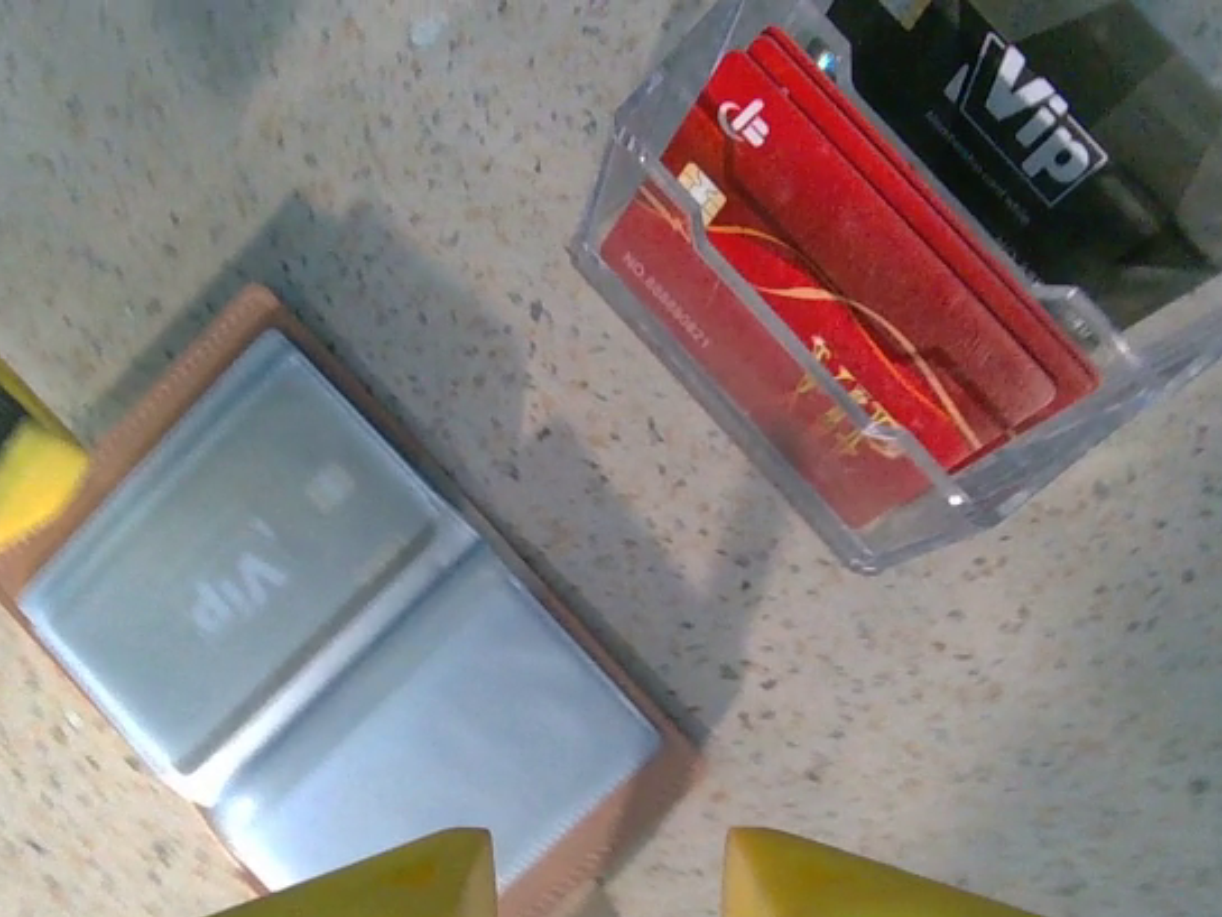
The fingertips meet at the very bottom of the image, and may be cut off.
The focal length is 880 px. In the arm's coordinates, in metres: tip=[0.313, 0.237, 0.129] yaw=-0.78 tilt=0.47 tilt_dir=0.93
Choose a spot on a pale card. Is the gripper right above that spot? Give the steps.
Pale card: at (232, 590)
Where the gripper would land: (641, 696)
Offset right in the image: about -0.096 m
Offset up in the image: about 0.026 m
Image right, in the arm's axes = (cos(yaw), sin(yaw)) = (cos(-0.78), sin(-0.78)) = (0.711, -0.703)
Image up, in the arm's axes = (-sin(yaw), cos(yaw)) = (0.703, 0.711)
Move = offset right * image right + offset up * image up = -0.096 * (0.711, -0.703) + 0.026 * (0.703, 0.711) = (-0.050, 0.086) m
Target = tip + move = (0.313, 0.237) + (-0.050, 0.086) = (0.263, 0.323) m
Length of the move = sqrt((-0.050)^2 + 0.086^2) = 0.099 m
Lined up (within 0.02 m)? 0.099 >= 0.02, so no
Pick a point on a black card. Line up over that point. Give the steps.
Black card: at (1030, 135)
Where the gripper would land: (641, 696)
Offset right in the image: about 0.072 m
Offset up in the image: about 0.106 m
Image right, in the arm's axes = (cos(yaw), sin(yaw)) = (cos(-0.78), sin(-0.78)) = (0.711, -0.703)
Image up, in the arm's axes = (-sin(yaw), cos(yaw)) = (0.703, 0.711)
Move = offset right * image right + offset up * image up = 0.072 * (0.711, -0.703) + 0.106 * (0.703, 0.711) = (0.126, 0.025) m
Target = tip + move = (0.313, 0.237) + (0.126, 0.025) = (0.439, 0.262) m
Length of the move = sqrt(0.126^2 + 0.025^2) = 0.128 m
Already lined up (within 0.02 m)? 0.128 >= 0.02, so no
